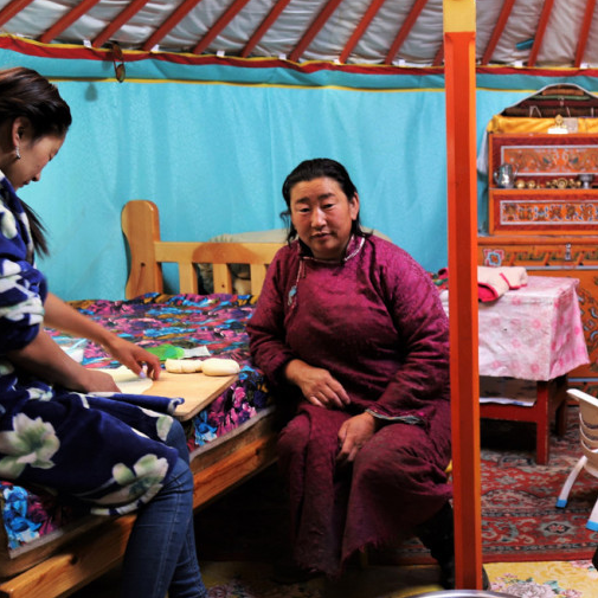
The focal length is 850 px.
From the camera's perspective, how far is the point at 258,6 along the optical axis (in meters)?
4.04

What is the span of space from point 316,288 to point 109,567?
1.01 m

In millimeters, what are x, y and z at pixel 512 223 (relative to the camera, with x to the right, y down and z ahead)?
(1097, -390, 4398)

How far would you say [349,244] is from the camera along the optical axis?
254cm

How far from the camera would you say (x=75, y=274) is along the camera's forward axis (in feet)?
13.2

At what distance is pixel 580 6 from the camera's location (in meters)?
4.24

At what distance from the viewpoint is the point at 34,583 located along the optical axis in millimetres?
1559

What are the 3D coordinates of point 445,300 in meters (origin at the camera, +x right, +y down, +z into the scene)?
(0.60, 0.00, 3.49)

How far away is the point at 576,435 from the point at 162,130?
96.6 inches

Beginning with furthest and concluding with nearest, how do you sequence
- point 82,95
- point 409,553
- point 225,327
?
1. point 82,95
2. point 225,327
3. point 409,553

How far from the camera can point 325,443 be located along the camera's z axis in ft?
7.48

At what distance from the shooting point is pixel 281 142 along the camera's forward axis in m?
4.58

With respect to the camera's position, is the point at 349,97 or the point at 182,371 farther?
the point at 349,97

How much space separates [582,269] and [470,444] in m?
2.46

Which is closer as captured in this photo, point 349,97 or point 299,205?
point 299,205

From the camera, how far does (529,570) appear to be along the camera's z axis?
8.14ft

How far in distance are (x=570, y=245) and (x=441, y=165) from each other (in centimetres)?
94

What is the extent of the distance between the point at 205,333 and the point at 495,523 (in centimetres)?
119

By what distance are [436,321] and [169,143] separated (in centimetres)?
230

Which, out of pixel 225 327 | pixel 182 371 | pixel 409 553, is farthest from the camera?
pixel 225 327

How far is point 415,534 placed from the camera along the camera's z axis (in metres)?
2.46

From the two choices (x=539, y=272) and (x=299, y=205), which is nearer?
(x=299, y=205)

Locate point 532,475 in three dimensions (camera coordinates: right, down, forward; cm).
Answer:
(90, 68, 330)
